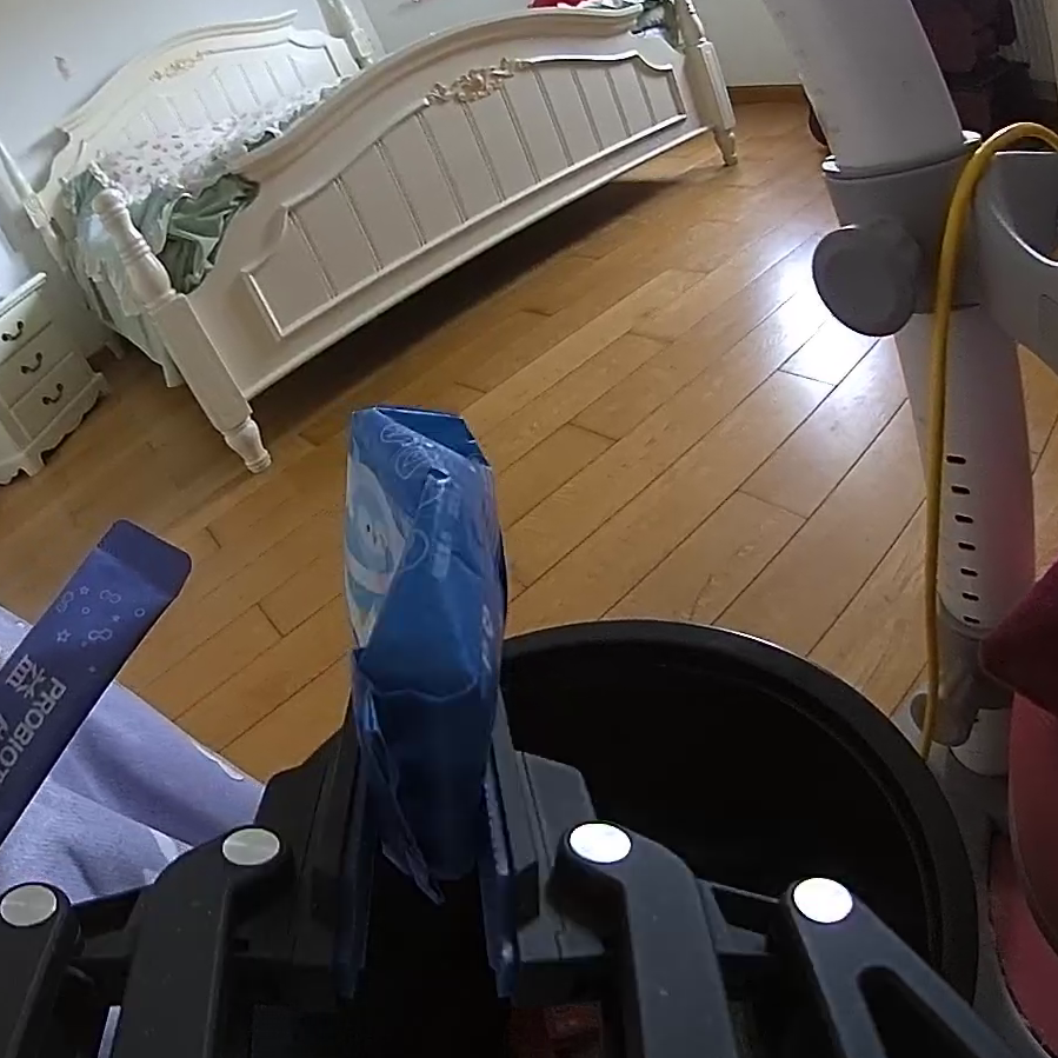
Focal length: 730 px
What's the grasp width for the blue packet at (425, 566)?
1.8 centimetres
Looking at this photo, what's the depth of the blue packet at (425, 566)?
9.0 centimetres
